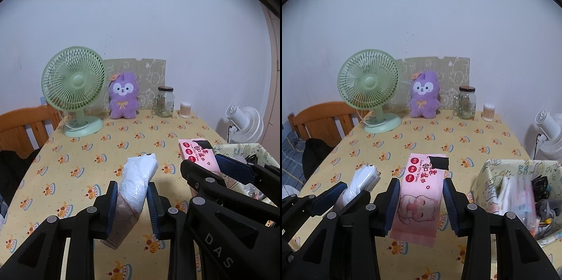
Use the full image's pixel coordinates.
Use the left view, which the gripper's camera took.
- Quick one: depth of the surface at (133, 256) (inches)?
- Around 5.8 inches.
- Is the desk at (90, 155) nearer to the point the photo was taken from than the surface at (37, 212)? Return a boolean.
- False
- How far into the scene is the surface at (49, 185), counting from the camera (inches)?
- Around 10.2 inches.
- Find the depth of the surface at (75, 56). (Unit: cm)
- Around 30.5 centimeters.
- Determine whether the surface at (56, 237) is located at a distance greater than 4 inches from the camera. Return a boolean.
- False
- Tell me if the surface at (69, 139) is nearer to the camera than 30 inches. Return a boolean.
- True
